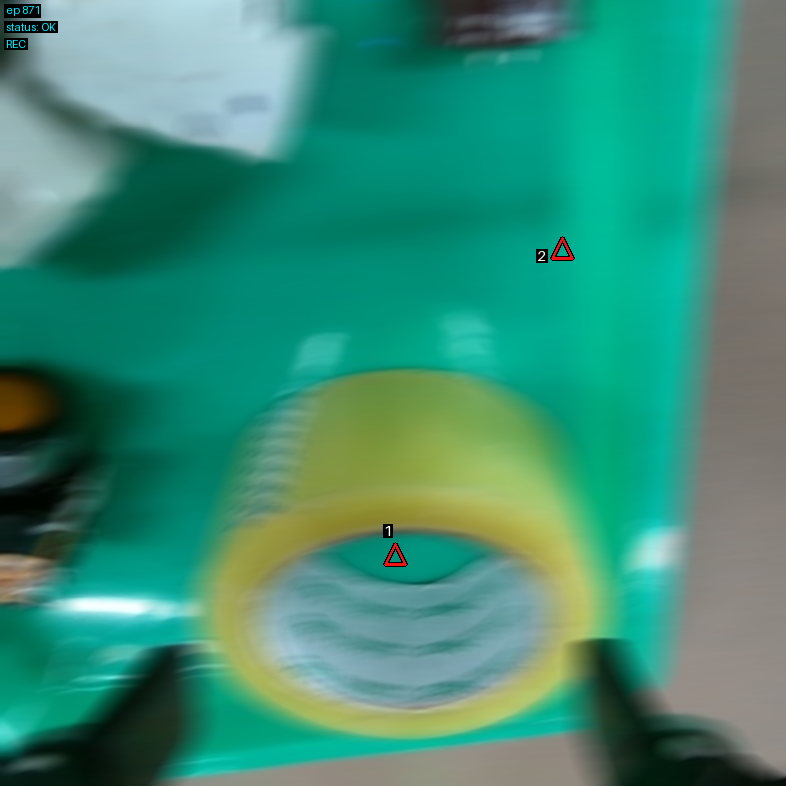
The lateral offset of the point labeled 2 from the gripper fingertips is 4.3 centimetres to the right.
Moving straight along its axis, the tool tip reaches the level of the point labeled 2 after 0.6 centimetres.
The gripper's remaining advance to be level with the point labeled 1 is 6.0 centimetres.
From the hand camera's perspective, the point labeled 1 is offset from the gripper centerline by 0.7 centimetres up.
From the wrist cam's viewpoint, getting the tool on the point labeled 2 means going up.
